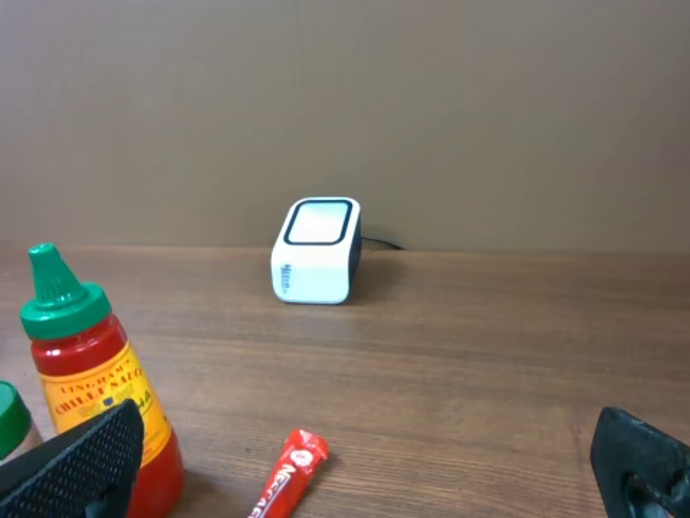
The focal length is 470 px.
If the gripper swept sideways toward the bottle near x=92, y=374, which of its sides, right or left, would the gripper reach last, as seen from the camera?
left
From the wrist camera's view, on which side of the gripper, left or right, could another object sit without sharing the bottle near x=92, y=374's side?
right
